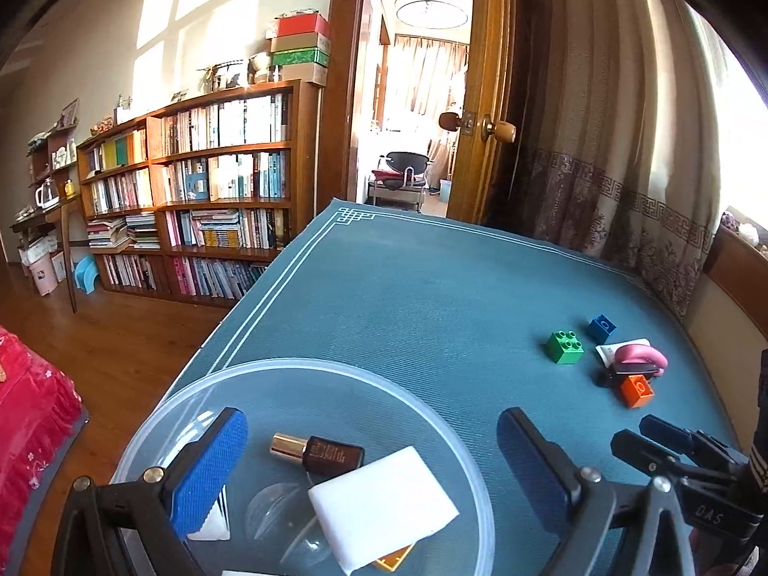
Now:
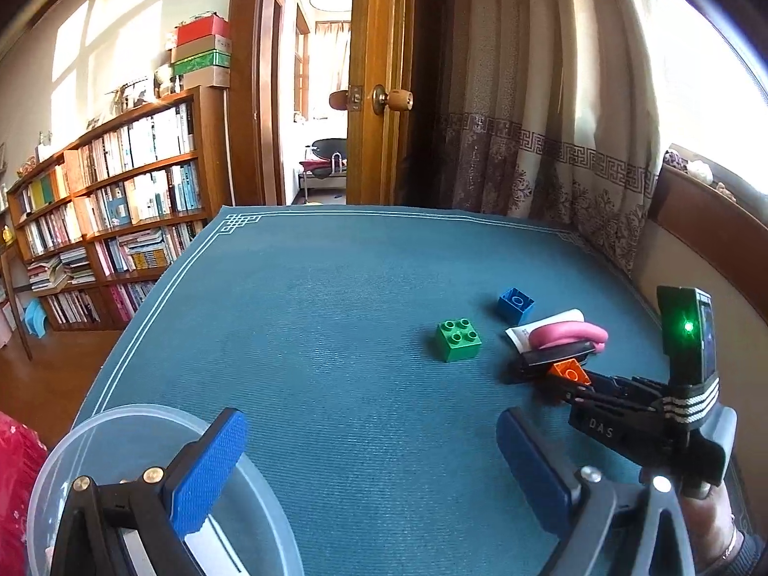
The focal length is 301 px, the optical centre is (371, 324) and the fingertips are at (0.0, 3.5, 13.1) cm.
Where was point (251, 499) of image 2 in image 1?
[438, 447]
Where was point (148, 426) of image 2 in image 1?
[319, 379]
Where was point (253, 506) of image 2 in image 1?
[439, 454]
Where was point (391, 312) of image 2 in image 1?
[509, 318]
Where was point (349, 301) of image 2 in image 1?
[472, 304]
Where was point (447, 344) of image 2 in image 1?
[560, 349]
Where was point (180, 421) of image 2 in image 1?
[359, 377]
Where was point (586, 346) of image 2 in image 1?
[652, 367]
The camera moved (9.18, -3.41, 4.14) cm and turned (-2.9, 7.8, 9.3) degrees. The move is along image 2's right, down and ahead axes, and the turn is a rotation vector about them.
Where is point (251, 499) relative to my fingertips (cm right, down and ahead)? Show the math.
Same point in image 1: (438, 447)
Lens distortion: too large to triangulate
Estimated depth: about 13.7 cm
Right of the camera: about -6.7 cm
Down from the camera: about 9.7 cm
Offset = (right, down, depth) - fingertips = (-6.7, 9.7, 13.7) - (0.0, 3.5, 13.1) = (-6.7, 6.2, 0.6) cm
Would the fingertips close on that exact spot? no
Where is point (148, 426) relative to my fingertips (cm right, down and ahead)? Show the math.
Same point in image 1: (319, 379)
Lens distortion: too large to triangulate
Estimated depth: about 15.9 cm
Right of the camera: about -15.7 cm
Down from the camera: about 7.2 cm
Offset = (right, down, depth) - fingertips = (-15.7, 7.2, 15.9) - (0.0, 3.5, 13.1) = (-15.7, 3.7, 2.8) cm
Would the fingertips close on that exact spot? no
